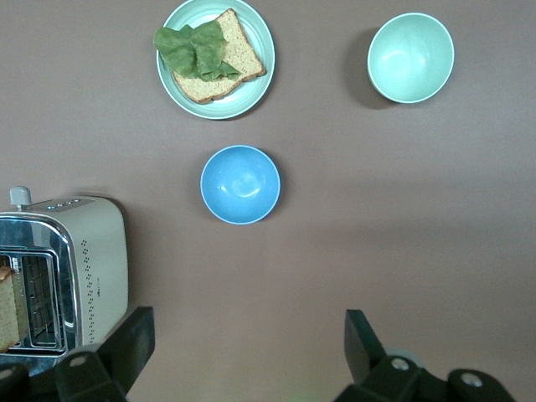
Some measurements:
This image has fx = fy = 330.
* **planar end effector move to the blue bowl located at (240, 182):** Left 4.5 centimeters, up 6.5 centimeters.
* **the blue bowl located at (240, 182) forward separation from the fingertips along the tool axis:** 43.8 centimeters.
